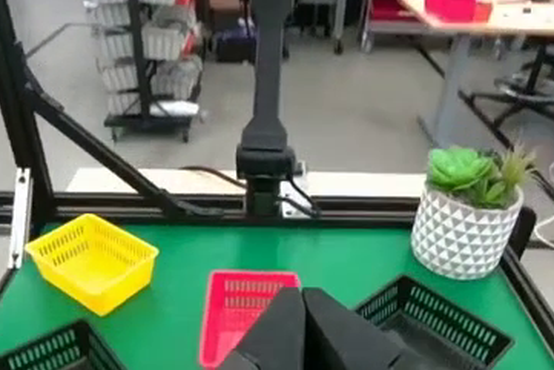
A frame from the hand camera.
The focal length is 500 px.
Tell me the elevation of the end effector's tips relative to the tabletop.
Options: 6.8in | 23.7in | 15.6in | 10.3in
15.6in
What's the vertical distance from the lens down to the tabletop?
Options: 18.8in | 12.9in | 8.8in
18.8in
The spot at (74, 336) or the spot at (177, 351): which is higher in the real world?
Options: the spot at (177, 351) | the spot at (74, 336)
the spot at (74, 336)
